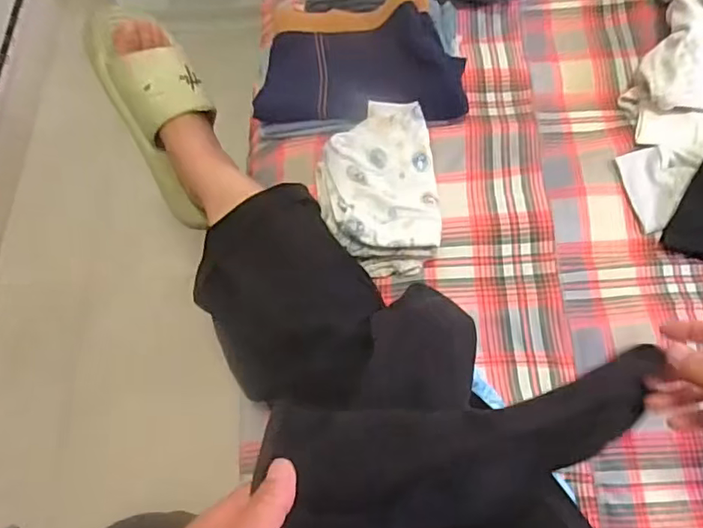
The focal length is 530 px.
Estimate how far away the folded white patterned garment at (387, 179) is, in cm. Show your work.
Edges: (377, 101), (377, 277)
Actual size ≈ 18.0 cm
Size in the image = 277 - 101 = 176 px
Distance from the camera = focal length × actual size / size in the image = 530 × 18.0 / 176 = 54.2 cm
